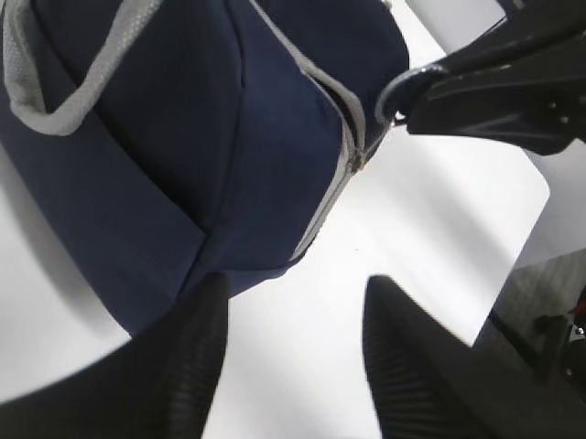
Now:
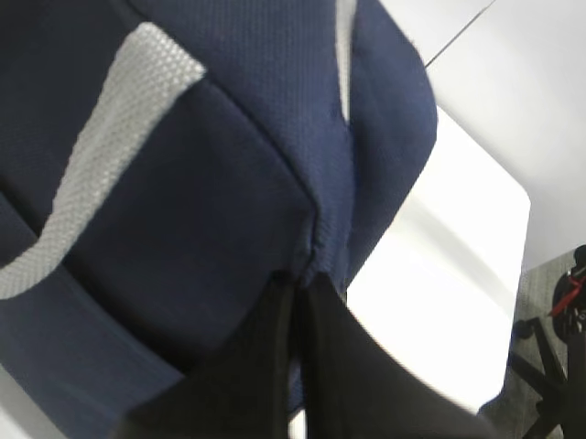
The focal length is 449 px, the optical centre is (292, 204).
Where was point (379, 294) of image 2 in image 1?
[367, 250]
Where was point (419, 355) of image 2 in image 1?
hidden
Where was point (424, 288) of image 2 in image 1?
[412, 253]
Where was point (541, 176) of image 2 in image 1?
[567, 169]
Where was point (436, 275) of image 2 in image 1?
[427, 244]
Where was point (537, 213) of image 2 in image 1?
[558, 206]
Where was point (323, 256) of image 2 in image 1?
[239, 177]
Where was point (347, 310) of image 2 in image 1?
on the gripper
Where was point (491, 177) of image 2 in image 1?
[513, 164]
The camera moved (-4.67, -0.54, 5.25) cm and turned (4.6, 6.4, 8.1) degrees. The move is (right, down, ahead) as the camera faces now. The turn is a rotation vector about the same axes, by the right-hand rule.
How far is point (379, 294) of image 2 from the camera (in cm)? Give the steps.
Match in image 1: (367, 250)
Lens distortion: small
Corrected for the turn = (367, 250) rotated by (-4.6, -6.4, -8.1) degrees = (325, 278)
Parallax in x = 325 - 379 = -54 px
Pixels from centre = 325 - 292 = 33 px
Depth = (focal length × move right - pixels from centre × move ahead) / parallax = (449 × (-4.67) - 33 × 5.25) / (-54) = (-2096.83 - 173.25) / (-54) = -2270.08 / (-54) = 42.0 cm
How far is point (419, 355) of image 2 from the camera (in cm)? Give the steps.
Match in image 1: hidden, so can't triangulate
Depth by eye ≈ 40.5 cm
